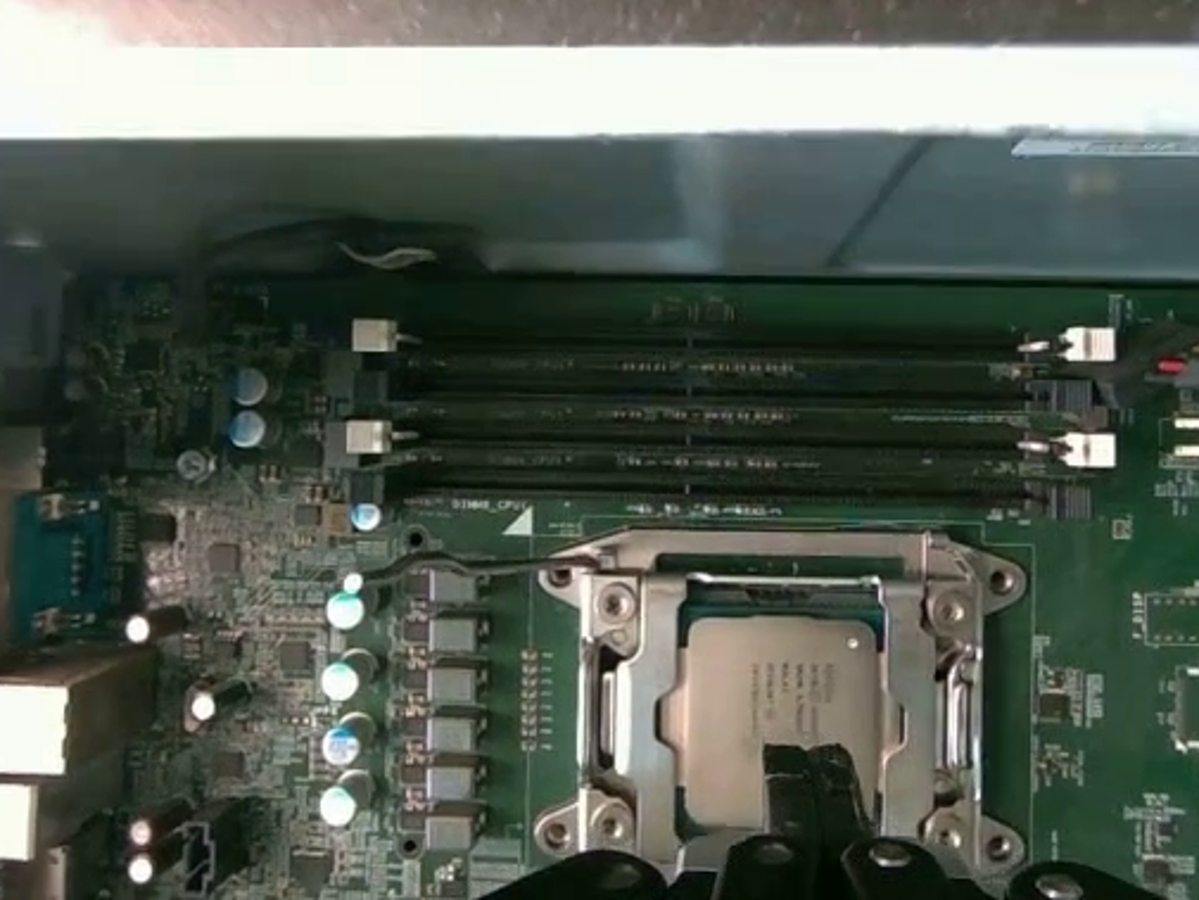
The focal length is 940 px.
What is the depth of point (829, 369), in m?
0.20
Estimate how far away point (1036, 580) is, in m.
0.20
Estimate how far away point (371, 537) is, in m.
0.20
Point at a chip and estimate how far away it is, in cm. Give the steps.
Position in the image: (796, 682)
Edges: (665, 721), (884, 721)
Size in the image = 884 - 665 = 219 px
True size ~ 4.4 cm
Depth = focal length * true size / size in the image = 940 * 4.4 / 219 = 18.9 cm
